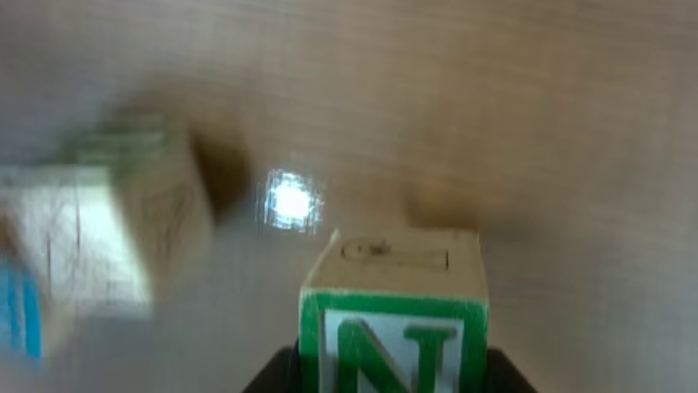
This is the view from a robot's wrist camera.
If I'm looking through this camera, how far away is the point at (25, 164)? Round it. ~15 centimeters
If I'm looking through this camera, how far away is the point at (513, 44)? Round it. ~10 centimeters
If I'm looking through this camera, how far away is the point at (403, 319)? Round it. ~8 centimeters
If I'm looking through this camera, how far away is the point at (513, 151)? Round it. ~11 centimeters
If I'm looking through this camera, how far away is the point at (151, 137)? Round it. ~13 centimeters
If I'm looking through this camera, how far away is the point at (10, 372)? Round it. ~21 centimeters
